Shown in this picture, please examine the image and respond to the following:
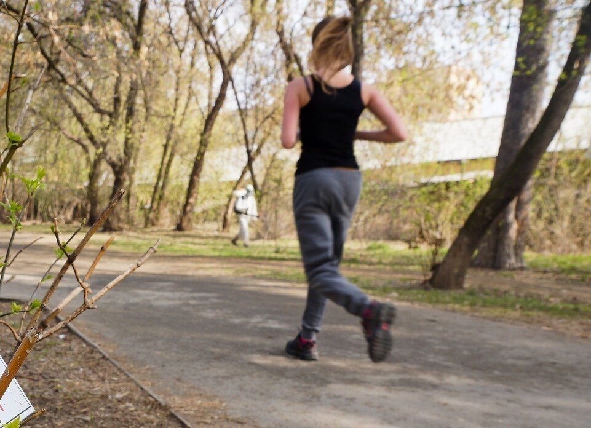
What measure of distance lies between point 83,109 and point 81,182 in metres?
4.55

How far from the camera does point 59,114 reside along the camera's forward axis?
2159cm

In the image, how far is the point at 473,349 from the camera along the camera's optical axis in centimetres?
586

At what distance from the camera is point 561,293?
36.4 feet

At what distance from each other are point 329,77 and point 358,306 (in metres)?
1.40

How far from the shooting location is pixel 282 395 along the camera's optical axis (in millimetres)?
4141

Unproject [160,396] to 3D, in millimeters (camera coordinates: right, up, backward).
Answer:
(-752, -1018, -4027)

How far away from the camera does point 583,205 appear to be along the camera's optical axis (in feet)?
59.7

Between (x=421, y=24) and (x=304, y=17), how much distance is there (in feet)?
23.1

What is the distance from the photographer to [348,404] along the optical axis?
4.01m

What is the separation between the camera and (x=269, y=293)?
9289 millimetres

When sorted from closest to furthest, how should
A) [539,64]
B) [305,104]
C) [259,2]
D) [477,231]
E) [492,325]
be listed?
[305,104] < [492,325] < [477,231] < [539,64] < [259,2]

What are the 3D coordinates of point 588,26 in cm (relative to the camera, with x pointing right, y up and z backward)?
(373, 239, -918)

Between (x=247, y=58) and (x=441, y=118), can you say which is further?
(x=247, y=58)

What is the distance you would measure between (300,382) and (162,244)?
16.2m

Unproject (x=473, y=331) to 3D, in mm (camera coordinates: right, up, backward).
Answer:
(1671, -1104, -6762)

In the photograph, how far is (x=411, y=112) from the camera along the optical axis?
731 inches

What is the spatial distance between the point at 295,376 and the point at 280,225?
17762mm

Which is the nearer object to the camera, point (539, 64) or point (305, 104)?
point (305, 104)

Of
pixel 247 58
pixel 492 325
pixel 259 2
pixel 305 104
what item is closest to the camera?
pixel 305 104

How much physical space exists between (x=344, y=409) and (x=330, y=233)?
3.44ft

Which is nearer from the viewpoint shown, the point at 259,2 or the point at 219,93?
the point at 259,2

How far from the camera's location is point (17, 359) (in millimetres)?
1645
